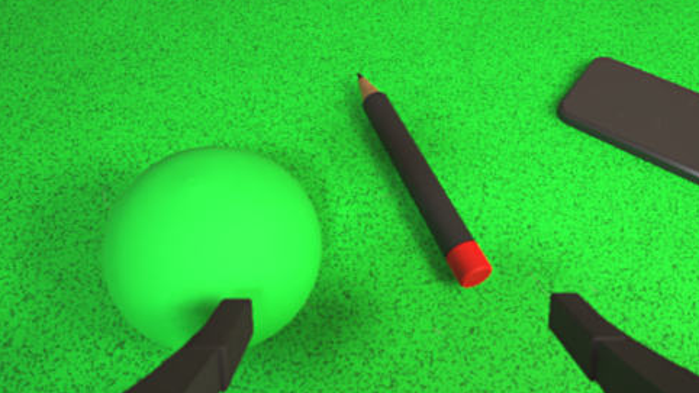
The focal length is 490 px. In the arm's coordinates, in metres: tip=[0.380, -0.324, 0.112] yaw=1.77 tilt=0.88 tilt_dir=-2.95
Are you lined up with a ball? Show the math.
Ball: pixel (211, 244)
Where the gripper would land if it went straight down: (392, 384)
Error right in the image ≈ -0.056 m
Error up in the image ≈ 0.020 m
Image right, in the arm's axes = (cos(yaw), sin(yaw)) = (cos(1.77), sin(1.77)) = (-0.198, 0.980)
Image up, in the arm's axes = (-sin(yaw), cos(yaw)) = (-0.980, -0.198)
Move = error right × image right + error up × image up = -0.056 × (-0.198, 0.980) + 0.020 × (-0.980, -0.198) = (-0.009, -0.059) m
Goal = tip + move = (0.380, -0.324) + (-0.009, -0.059) = (0.371, -0.383) m
Distance to move = √((-0.009)² + (-0.059)²) = 0.060 m
Lined up (within 0.02 m)? 0.060 ≥ 0.02, so no
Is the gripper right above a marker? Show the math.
Marker: pixel (425, 189)
Where the gripper would land if it went straight down: (392, 384)
Error right in the image ≈ 0.017 m
Error up in the image ≈ 0.084 m
Image right, in the arm's axes = (cos(yaw), sin(yaw)) = (cos(1.77), sin(1.77)) = (-0.198, 0.980)
Image up, in the arm's axes = (-sin(yaw), cos(yaw)) = (-0.980, -0.198)
Move = error right × image right + error up × image up = 0.017 × (-0.198, 0.980) + 0.084 × (-0.980, -0.198) = (-0.086, 0.000) m
Goal = tip + move = (0.380, -0.324) + (-0.086, 0.000) = (0.294, -0.324) m
Distance to move = √((-0.086)² + 0.000²) = 0.086 m
Lined up (within 0.02 m)? 0.086 ≥ 0.02, so no
